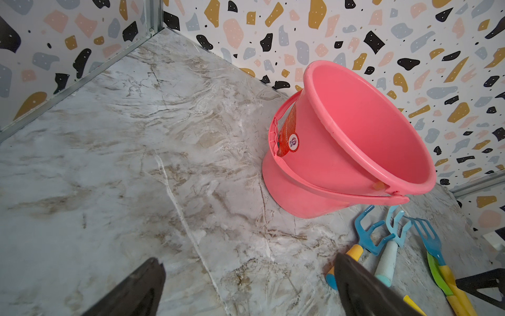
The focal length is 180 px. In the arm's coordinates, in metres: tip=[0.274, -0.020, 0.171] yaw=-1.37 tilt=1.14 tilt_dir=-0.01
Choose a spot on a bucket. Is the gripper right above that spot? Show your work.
Bucket: at (348, 154)
Where the gripper would land: (195, 285)
Error right in the image ≈ 0.104 m
Error up in the image ≈ 0.097 m
Image right, in the arm's axes = (cos(yaw), sin(yaw)) = (cos(-1.37), sin(-1.37)) = (0.199, -0.980)
Image up, in the arm's axes = (-sin(yaw), cos(yaw)) = (0.980, 0.199)
Move = error right × image right + error up × image up = 0.104 × (0.199, -0.980) + 0.097 × (0.980, 0.199) = (0.116, -0.083) m
New position = tip + move = (0.274, -0.020) + (0.116, -0.083) = (0.390, -0.103) m
Distance to move = √(0.116² + (-0.083)²) = 0.143 m
Lined up (within 0.02 m)? 0.143 ≥ 0.02, so no
